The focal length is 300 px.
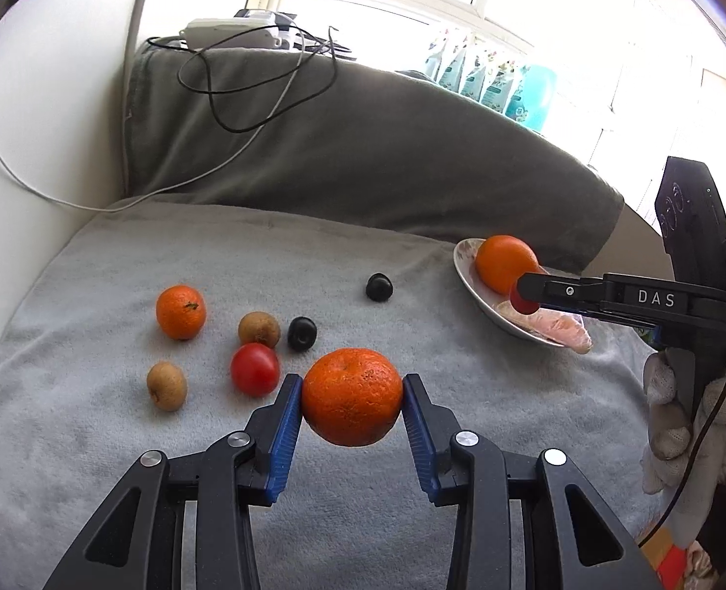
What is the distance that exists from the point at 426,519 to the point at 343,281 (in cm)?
20.3

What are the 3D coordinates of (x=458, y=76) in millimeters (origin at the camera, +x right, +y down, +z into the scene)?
(241, -544, 581)

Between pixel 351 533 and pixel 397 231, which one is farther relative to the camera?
pixel 397 231

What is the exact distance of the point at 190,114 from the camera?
266 millimetres

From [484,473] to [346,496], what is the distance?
0.336 feet

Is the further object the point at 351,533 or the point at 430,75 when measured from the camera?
the point at 430,75

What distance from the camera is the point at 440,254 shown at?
13.95 inches

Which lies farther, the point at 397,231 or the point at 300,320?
the point at 397,231

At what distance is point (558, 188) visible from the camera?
15.19 inches

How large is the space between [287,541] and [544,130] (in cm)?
89.3

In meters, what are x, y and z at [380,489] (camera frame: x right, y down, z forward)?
(0.010, 0.105, 0.139)

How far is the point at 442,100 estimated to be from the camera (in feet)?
0.990

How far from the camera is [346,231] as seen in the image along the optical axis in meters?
0.340

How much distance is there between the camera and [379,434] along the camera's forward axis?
0.332 ft

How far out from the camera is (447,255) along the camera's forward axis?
357 millimetres

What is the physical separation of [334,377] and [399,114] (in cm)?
32.2

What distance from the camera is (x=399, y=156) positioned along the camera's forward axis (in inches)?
13.56

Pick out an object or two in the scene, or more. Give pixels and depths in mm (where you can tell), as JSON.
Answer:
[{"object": "mandarin", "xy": [352, 396], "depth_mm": 98}, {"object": "blanket", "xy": [113, 444], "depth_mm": 107}, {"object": "white wall panel", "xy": [49, 125]}]
